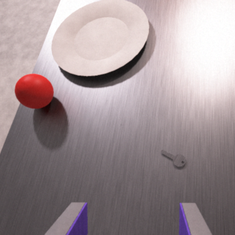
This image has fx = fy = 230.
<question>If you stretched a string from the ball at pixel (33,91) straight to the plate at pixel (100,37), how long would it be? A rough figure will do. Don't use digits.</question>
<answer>twenty centimetres</answer>
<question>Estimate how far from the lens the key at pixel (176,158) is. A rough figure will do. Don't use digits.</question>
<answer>thirty-six centimetres</answer>
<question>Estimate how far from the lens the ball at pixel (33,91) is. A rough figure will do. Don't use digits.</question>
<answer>forty-four centimetres</answer>
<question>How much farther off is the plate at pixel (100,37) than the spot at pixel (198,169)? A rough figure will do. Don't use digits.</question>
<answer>eighteen centimetres</answer>
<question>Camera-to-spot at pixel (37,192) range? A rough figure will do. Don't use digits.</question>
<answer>forty-one centimetres</answer>
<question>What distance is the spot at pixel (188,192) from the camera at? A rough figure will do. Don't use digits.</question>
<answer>thirty-three centimetres</answer>
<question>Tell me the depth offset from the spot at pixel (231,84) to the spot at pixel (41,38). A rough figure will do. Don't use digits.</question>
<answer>one hundred twenty-eight centimetres</answer>
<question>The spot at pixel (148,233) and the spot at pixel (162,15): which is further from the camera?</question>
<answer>the spot at pixel (162,15)</answer>
